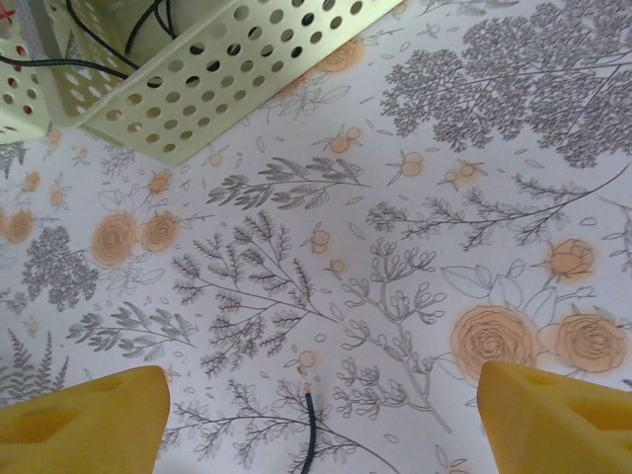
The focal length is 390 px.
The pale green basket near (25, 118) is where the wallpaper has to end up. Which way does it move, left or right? left
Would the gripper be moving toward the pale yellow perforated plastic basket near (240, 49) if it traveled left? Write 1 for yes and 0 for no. 1
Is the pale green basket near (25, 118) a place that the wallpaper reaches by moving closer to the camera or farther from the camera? farther
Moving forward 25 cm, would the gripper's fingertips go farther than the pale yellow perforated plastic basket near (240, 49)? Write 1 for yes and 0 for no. 1
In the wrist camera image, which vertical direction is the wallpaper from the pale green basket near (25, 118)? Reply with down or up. down
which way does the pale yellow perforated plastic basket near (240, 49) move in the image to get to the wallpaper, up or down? down
